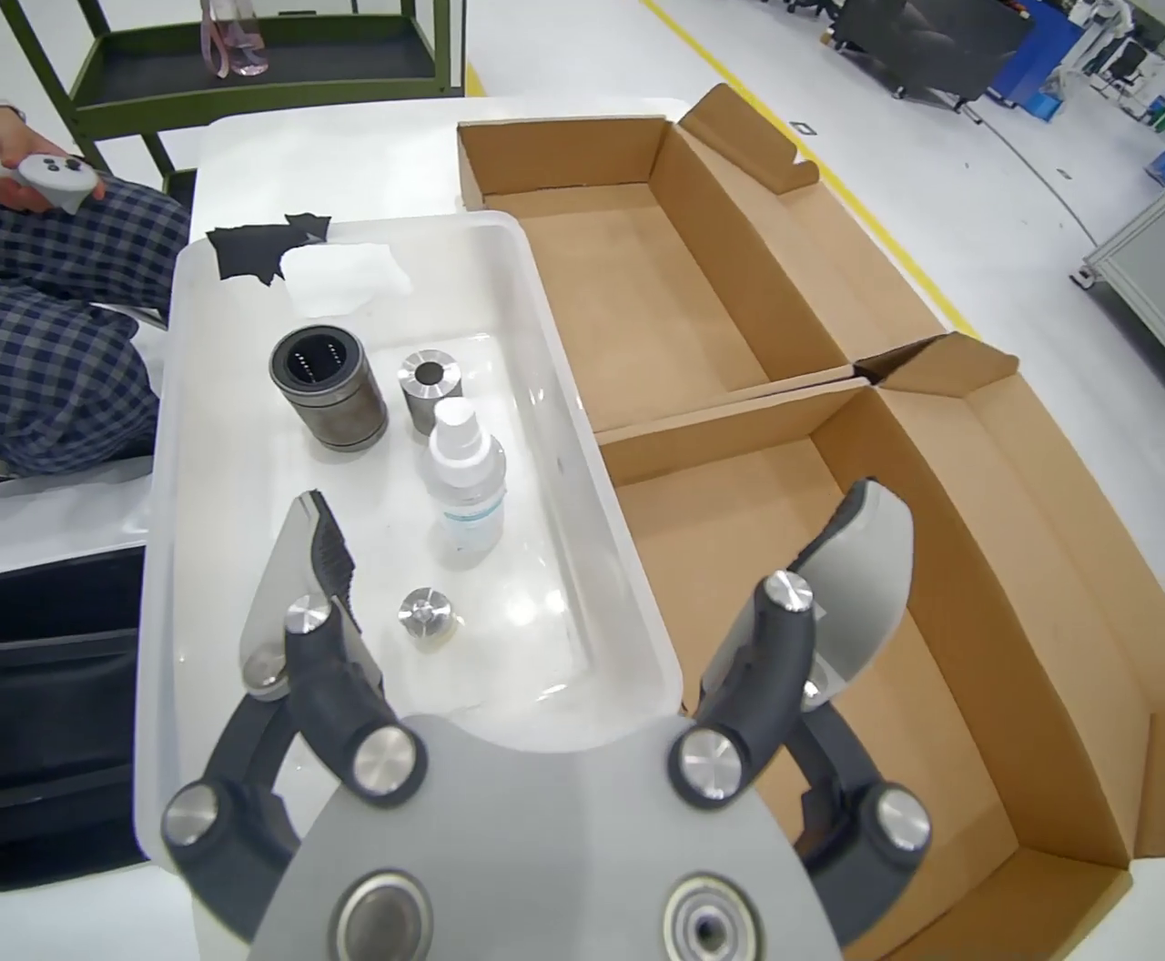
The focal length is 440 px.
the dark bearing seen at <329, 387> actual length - 0.08 m
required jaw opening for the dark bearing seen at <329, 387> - 0.05 m
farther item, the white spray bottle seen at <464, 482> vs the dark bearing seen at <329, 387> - The dark bearing
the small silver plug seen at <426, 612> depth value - 0.22 m
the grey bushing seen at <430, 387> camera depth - 0.27 m
